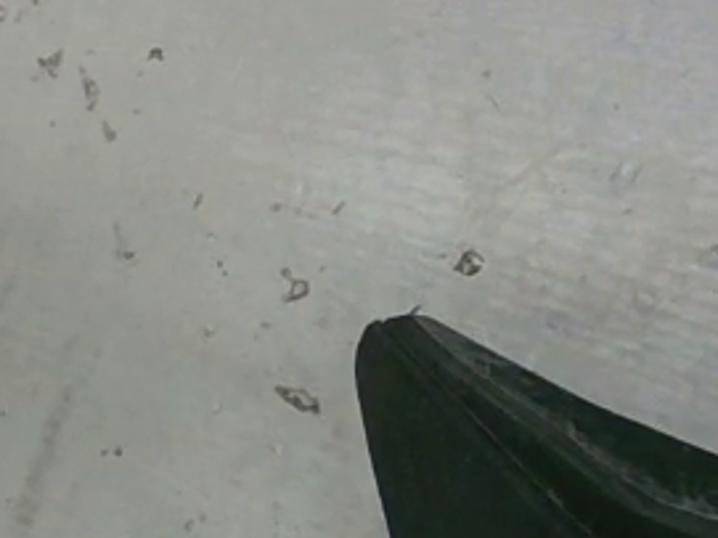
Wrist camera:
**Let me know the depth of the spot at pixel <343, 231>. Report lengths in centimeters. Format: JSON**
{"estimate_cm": 25.1}

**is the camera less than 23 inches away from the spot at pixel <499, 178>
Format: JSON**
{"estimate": true}

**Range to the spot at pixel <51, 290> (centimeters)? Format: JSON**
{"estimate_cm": 27.9}

